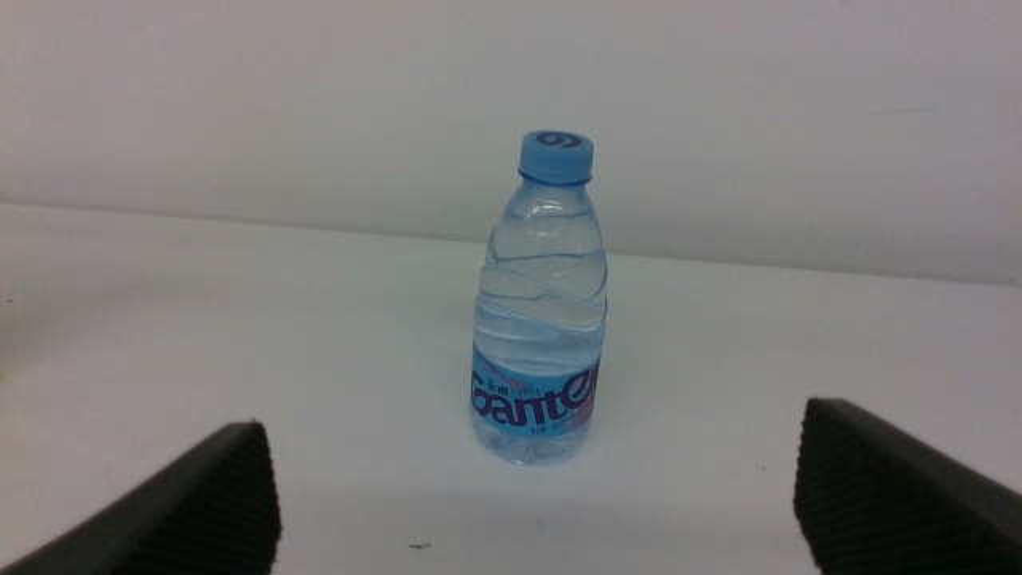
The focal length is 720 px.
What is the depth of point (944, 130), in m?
0.586
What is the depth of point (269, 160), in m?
0.616
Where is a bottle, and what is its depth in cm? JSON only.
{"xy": [540, 301], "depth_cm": 33.0}
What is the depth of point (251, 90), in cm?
58.7
